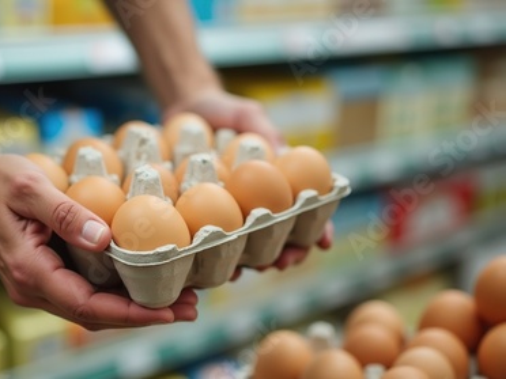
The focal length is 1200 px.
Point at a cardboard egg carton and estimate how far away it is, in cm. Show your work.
Position in the image: (207, 243)
Edges: (82, 273), (348, 192)
Span in pixels = √((348 − 82)² + (273 − 192)²) = 278 px
Actual span ≈ 17.1 cm
Depth = focal length × actual span / span in pixels = 1200 × 17.1 / 278 = 73.8 cm
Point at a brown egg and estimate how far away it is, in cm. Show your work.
Position in the image: (148, 224)
Edges: (112, 220), (188, 230)
Span in pixels = √((188 − 112)² + (230 − 220)²) = 77 px
Actual span ≈ 4.5 cm
Depth = focal length × actual span / span in pixels = 1200 × 4.5 / 77 = 70.1 cm
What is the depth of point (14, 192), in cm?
70.5
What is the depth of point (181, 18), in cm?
98.8
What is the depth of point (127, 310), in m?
0.710
